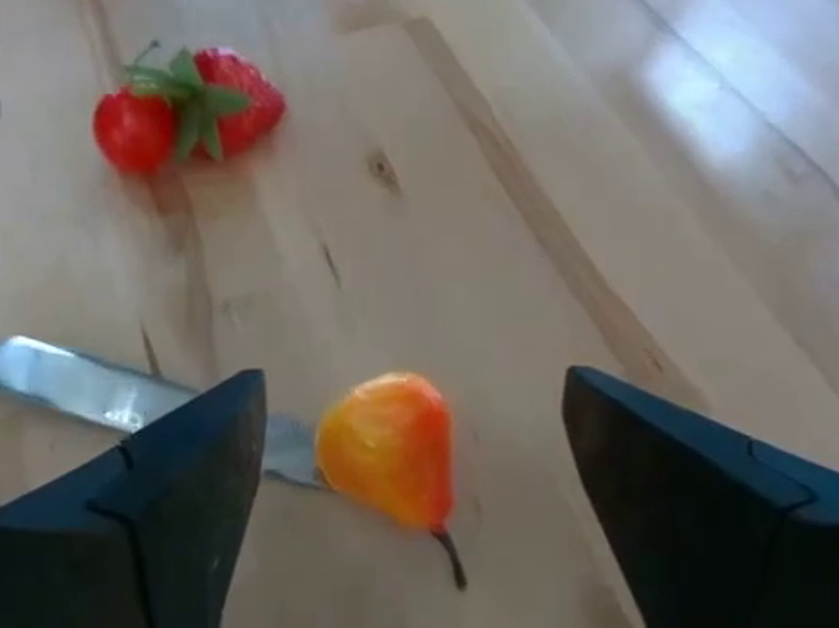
To widen the gap between the small orange-yellow pear at (387,450) and the round red cherry tomato at (134,130), which way in the picture should the small orange-yellow pear at (387,450) be slid, right or left?
right
Which of the small orange-yellow pear at (387,450) or the round red cherry tomato at (134,130) has the larger y coordinate if y increases upward in the image?
the round red cherry tomato
If the camera image were flipped horizontally, on which side of the small orange-yellow pear at (387,450) would the round red cherry tomato at (134,130) appear, right or left?
right
If the camera image is displayed rotated a half-turn, which side, left or right, would the knife at (18,376) be on relative to the ridged red strawberry at (235,91)?
right
Would the ridged red strawberry at (235,91) have to move rightward in the image to sit directly above or below the knife at (18,376)?
no
